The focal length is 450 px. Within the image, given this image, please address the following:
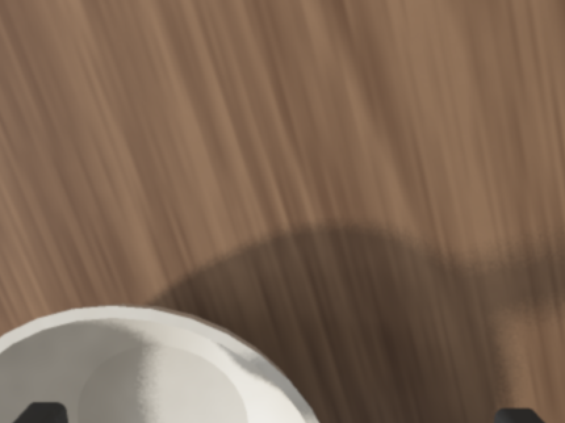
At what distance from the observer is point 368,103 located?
12.7cm

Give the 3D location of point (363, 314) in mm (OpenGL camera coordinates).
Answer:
(25, -32, -139)

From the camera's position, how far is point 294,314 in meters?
0.140

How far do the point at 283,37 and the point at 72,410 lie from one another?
0.131 meters

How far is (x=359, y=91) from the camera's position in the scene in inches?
4.99

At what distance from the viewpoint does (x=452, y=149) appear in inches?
5.10

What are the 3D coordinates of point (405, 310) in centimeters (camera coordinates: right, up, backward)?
(3.8, -3.1, -13.9)

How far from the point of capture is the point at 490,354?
14.2 cm

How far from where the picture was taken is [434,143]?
0.129 m

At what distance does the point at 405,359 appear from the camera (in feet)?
0.467

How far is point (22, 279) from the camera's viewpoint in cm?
13.8

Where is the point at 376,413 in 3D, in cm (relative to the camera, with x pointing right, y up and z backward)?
(3.1, -6.6, -14.6)

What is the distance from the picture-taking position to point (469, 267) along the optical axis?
0.447 feet
